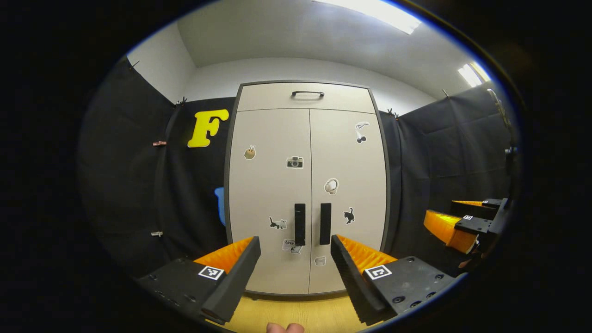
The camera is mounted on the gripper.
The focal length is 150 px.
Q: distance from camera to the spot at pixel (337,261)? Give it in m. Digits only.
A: 0.111
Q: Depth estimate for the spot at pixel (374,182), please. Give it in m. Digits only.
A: 0.419
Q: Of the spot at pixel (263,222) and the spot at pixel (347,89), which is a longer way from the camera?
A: spot at pixel (347,89)
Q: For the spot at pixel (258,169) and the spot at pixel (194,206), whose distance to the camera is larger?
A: spot at pixel (194,206)
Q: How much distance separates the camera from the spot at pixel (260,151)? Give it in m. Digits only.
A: 0.438
